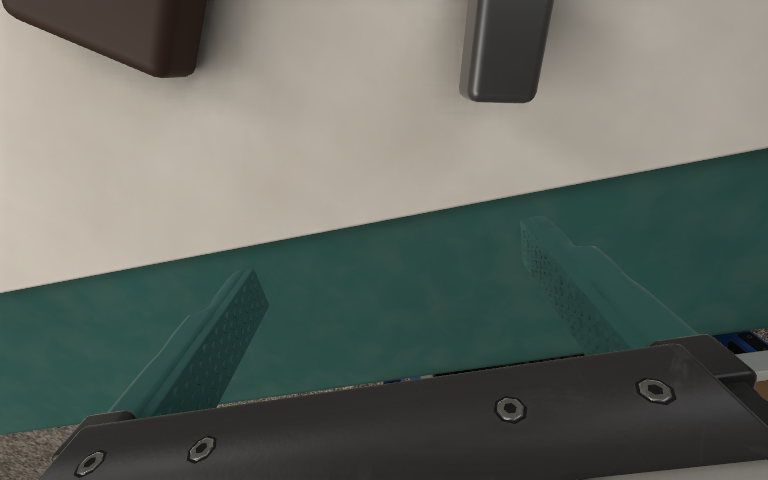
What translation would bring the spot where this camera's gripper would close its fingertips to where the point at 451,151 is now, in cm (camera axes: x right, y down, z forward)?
(6.5, -9.7, 20.0)

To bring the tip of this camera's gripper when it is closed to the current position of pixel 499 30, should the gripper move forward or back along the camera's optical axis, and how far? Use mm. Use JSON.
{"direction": "forward", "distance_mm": 85}

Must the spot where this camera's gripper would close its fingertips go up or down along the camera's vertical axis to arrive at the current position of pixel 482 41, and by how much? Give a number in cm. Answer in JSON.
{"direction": "up", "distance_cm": 14.3}

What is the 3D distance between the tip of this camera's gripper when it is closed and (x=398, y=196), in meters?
0.228

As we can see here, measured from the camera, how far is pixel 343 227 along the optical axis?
390 millimetres

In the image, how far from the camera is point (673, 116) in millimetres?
334

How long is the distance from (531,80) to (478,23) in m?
0.053

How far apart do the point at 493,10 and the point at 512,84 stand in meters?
0.048

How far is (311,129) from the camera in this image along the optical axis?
13.62 inches

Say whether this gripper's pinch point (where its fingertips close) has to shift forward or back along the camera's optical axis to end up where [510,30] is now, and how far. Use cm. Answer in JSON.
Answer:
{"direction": "forward", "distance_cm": 8.5}

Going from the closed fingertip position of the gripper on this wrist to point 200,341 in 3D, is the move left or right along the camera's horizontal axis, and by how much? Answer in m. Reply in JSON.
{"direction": "left", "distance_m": 0.058}

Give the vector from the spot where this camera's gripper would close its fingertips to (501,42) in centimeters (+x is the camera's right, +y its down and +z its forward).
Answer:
(7.7, -14.2, 8.8)

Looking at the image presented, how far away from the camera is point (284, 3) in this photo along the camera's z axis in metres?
0.302

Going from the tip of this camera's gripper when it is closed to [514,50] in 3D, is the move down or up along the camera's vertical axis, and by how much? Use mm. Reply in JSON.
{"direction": "up", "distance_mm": 138}

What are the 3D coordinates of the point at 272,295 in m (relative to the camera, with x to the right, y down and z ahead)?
(-0.137, 0.068, 0.444)

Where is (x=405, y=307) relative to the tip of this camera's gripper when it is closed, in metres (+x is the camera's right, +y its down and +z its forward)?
(0.026, 0.073, 0.295)

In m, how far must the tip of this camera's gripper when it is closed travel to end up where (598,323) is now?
0.082

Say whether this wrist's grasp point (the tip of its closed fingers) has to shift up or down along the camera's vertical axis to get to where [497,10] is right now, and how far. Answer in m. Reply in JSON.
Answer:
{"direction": "up", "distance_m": 0.159}

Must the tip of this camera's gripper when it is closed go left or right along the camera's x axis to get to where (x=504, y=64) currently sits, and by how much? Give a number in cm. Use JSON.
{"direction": "right", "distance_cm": 8.1}

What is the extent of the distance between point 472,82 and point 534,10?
0.055 m
